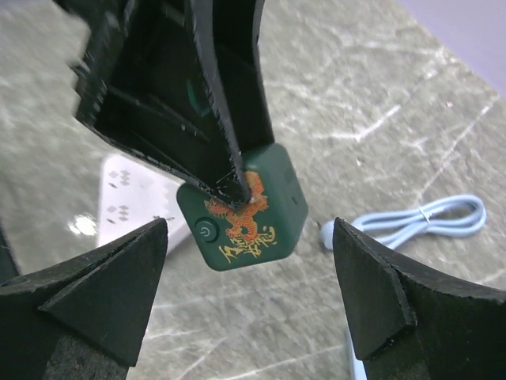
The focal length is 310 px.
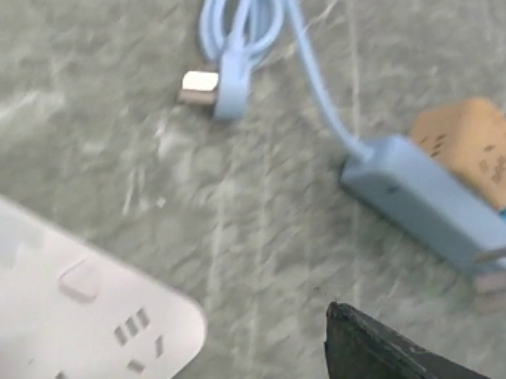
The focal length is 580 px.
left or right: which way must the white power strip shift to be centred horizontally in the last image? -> right
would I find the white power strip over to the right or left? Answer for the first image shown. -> left
